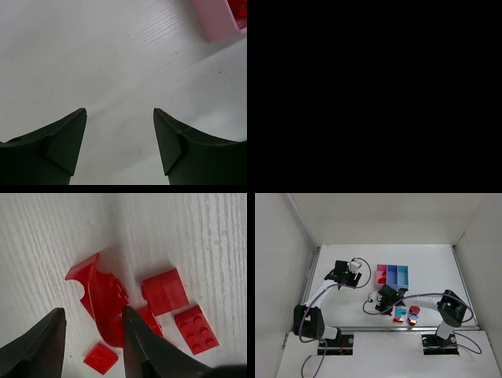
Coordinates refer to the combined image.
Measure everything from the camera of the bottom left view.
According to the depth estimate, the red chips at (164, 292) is 15.9 cm from the camera.
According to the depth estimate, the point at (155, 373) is 7.1 cm from the camera.
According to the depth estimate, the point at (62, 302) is 17.9 cm from the camera.
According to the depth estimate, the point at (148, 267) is 16.8 cm from the camera.
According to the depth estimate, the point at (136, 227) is 15.9 cm from the camera.
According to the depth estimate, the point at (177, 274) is 16.2 cm from the camera.
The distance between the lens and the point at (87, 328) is 18.5 cm.
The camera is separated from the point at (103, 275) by 16.5 cm.
